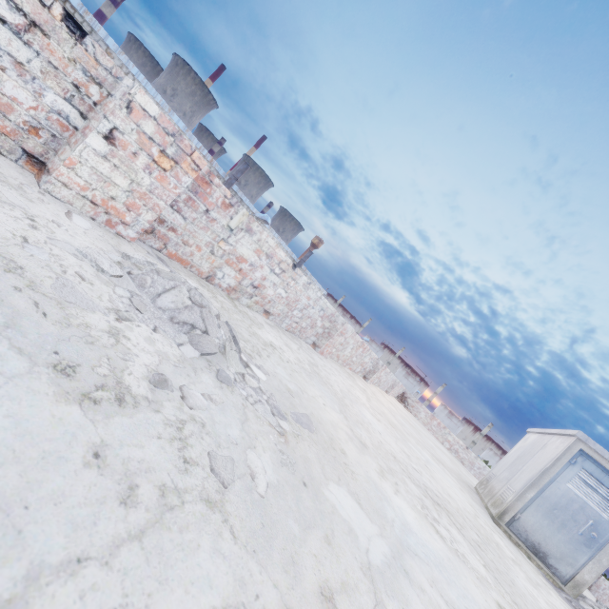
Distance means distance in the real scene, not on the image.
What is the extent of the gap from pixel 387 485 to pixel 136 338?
2.09 m

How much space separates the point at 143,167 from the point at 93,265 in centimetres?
87

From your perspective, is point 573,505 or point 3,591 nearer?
point 3,591

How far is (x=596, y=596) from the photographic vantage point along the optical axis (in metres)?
11.7

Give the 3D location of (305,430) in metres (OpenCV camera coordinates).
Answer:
(0.01, 0.79, 1.90)

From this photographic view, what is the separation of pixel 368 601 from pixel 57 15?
2863mm

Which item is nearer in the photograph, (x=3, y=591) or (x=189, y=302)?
(x=3, y=591)

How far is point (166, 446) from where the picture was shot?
0.89 meters

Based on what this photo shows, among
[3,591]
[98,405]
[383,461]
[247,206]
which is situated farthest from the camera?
[247,206]

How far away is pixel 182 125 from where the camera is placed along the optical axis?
19469 millimetres

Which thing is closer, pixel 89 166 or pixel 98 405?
pixel 98 405

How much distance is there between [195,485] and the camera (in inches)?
33.8

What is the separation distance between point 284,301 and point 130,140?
106 inches

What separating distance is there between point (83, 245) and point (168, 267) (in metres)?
0.88

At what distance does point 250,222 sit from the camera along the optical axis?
3.03 meters

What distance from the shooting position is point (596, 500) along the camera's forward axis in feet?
17.3

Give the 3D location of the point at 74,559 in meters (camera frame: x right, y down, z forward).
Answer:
(-0.39, 0.44, 0.52)

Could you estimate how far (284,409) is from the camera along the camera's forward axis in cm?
189

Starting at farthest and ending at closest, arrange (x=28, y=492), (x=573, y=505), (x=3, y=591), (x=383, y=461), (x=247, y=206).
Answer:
1. (x=247, y=206)
2. (x=573, y=505)
3. (x=383, y=461)
4. (x=28, y=492)
5. (x=3, y=591)

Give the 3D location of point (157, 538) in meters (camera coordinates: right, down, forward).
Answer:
(-0.32, 0.51, 0.66)

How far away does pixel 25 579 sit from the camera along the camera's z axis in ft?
1.50

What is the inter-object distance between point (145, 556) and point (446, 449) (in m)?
17.4

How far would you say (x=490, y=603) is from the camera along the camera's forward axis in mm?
1966
